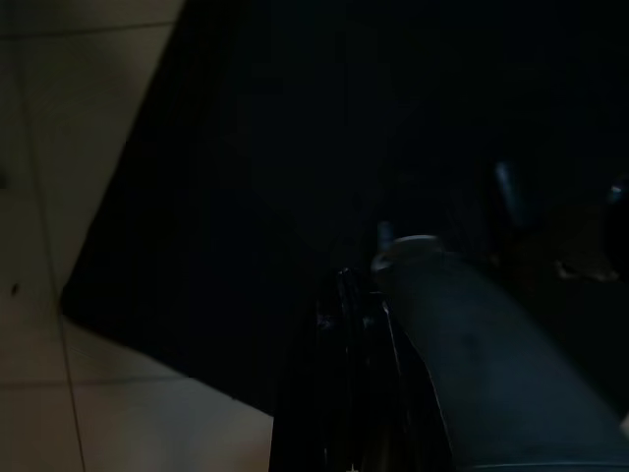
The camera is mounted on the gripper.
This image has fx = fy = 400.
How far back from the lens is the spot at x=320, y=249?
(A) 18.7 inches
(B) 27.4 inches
A
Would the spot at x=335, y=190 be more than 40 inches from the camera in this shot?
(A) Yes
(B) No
B
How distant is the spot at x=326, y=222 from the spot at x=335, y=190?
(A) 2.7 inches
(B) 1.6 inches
B
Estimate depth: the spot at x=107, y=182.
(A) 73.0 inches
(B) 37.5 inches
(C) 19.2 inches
C
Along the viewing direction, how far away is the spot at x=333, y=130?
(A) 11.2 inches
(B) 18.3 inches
B
